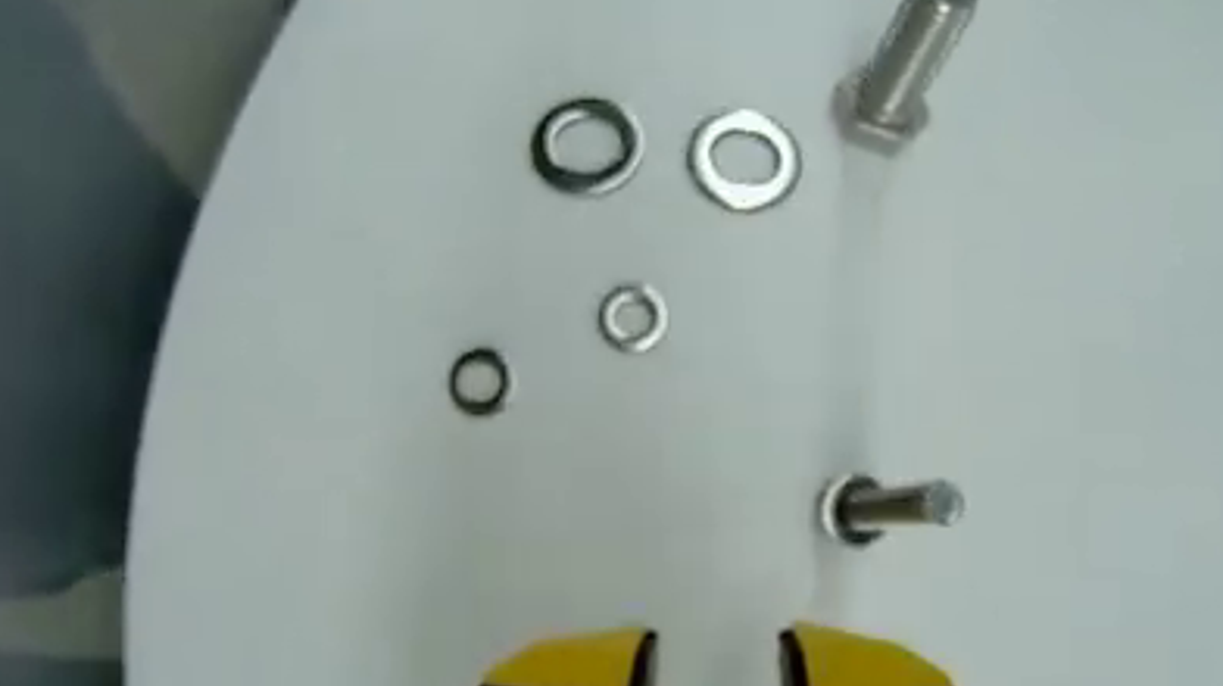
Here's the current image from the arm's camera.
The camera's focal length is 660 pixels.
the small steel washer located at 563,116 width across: 3.4 centimeters
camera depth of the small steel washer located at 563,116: 20.2 centimeters
